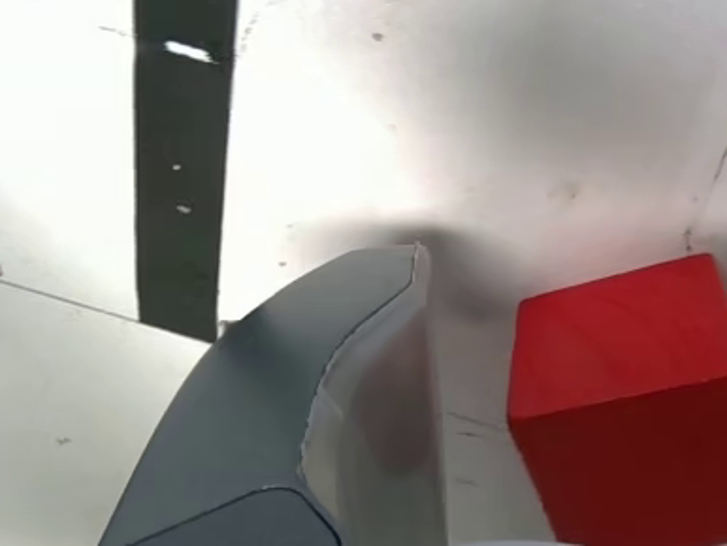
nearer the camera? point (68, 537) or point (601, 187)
point (601, 187)
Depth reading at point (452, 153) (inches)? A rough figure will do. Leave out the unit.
6
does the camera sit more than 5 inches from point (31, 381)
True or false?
true
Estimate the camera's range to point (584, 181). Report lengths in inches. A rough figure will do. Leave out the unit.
5
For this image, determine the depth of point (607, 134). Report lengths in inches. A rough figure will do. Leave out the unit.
5
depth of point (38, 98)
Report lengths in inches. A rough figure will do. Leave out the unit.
6
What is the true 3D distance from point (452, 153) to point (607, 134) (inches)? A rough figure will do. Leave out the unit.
1
